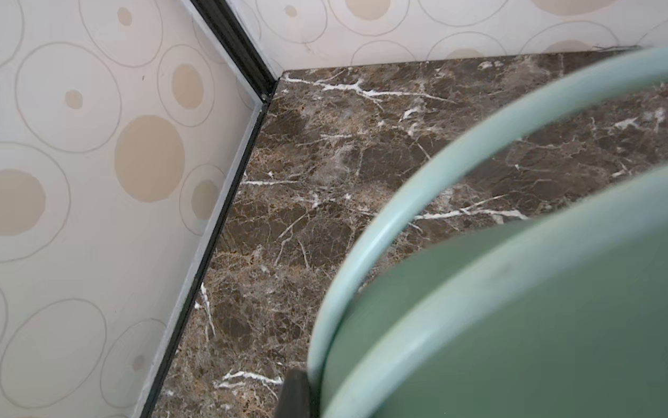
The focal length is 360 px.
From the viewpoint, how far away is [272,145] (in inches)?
20.36

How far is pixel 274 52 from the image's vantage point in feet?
1.818

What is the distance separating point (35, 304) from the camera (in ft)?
1.133

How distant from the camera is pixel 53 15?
12.82 inches

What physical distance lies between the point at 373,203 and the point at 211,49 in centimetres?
33.1

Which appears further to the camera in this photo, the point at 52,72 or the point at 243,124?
the point at 243,124

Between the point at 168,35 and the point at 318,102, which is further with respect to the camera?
the point at 318,102

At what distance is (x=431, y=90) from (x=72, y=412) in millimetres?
555

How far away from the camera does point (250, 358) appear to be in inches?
15.82

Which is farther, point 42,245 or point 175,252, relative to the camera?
point 175,252

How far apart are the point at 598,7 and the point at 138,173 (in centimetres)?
54.8

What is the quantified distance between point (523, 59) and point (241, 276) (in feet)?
1.399

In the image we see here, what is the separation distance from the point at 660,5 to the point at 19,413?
74.0 cm

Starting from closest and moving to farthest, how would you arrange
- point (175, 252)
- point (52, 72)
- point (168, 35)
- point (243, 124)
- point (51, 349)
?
point (52, 72) → point (51, 349) → point (168, 35) → point (175, 252) → point (243, 124)

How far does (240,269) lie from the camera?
0.452 m

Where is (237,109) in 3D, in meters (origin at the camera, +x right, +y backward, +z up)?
(-0.163, -0.583, 0.158)

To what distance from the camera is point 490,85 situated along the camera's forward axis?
43.7 centimetres

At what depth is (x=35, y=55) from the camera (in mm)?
317

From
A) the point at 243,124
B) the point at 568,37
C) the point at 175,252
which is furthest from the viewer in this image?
the point at 243,124

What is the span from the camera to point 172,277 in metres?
0.501

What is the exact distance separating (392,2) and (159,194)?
1.237 feet

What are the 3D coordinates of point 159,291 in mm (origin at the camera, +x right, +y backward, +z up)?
(-241, -484, -105)

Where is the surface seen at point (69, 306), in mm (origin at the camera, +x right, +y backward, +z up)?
(-287, -377, -97)
